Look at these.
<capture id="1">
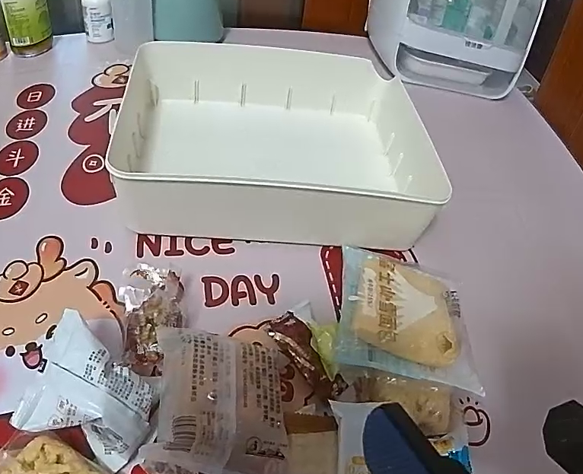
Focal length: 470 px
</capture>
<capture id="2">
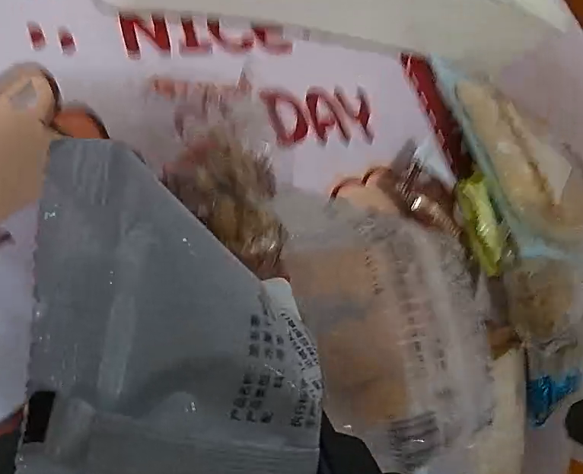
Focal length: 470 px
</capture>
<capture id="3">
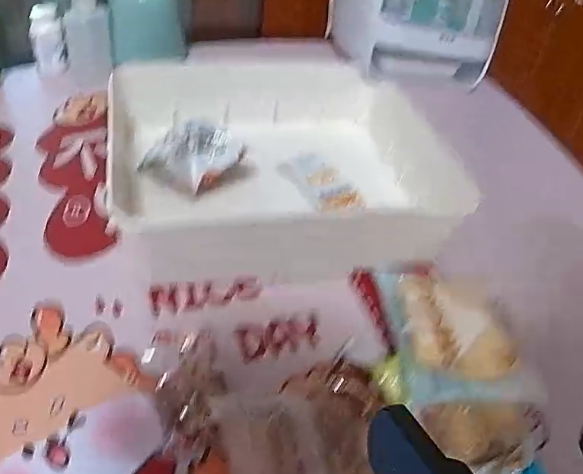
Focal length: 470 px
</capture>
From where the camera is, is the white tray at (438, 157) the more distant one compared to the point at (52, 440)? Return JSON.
{"value": true}
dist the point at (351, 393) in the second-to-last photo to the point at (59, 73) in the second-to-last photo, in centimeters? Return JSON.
{"value_cm": 17.8}
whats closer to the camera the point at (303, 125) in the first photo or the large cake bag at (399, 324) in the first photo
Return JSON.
{"value": "large cake bag at (399, 324) in the first photo"}
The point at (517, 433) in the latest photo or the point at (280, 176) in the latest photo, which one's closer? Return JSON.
{"value": "point at (517, 433) in the latest photo"}
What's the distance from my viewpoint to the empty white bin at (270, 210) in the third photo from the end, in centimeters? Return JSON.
{"value_cm": 41.3}
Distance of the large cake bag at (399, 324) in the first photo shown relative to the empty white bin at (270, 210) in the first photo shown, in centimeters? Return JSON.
{"value_cm": 14.8}
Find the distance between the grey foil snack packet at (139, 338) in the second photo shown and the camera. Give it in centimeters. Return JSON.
{"value_cm": 7.3}
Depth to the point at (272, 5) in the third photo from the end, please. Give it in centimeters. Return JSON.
{"value_cm": 78.4}
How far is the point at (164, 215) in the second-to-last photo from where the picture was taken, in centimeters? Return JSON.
{"value_cm": 7.8}
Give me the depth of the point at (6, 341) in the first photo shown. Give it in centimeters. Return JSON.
{"value_cm": 33.3}
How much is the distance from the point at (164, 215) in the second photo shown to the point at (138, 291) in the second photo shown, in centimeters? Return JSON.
{"value_cm": 1.4}
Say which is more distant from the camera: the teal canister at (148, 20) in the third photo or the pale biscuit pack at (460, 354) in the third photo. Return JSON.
{"value": "teal canister"}
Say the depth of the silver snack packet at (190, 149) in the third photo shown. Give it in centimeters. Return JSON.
{"value_cm": 42.5}
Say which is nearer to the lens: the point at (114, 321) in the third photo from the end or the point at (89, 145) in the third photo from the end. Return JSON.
{"value": "point at (114, 321) in the third photo from the end"}
